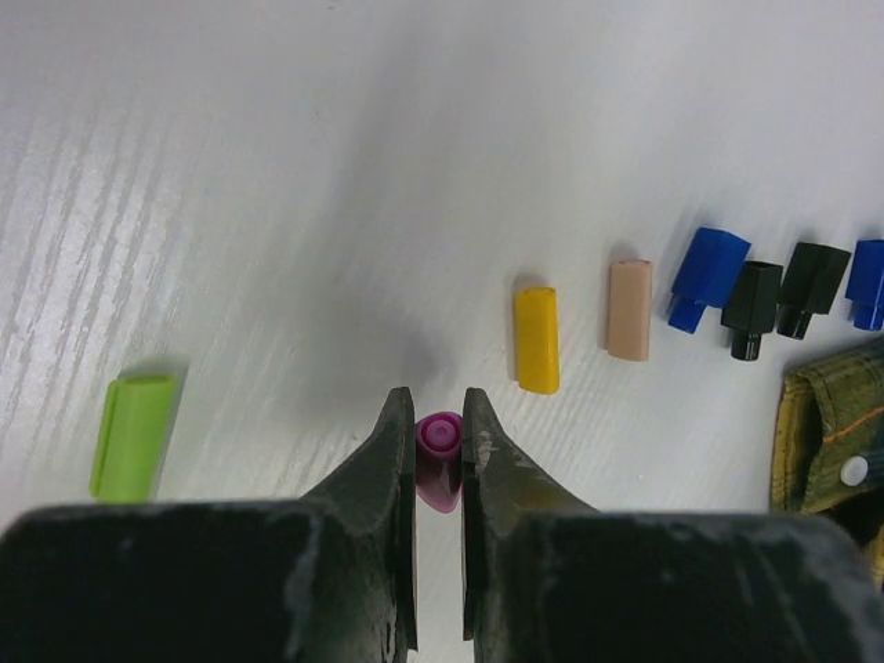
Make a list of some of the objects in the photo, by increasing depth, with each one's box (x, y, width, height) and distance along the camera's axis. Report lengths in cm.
green marker cap: [90, 376, 88, 127], 12.6 cm
yellow marker cap: [515, 287, 44, 107], 15.5 cm
beige marker cap: [606, 260, 46, 102], 16.4 cm
blue marker cap: [669, 228, 82, 106], 16.7 cm
black marker cap: [721, 261, 62, 100], 17.8 cm
black marker cap: [778, 242, 73, 98], 18.3 cm

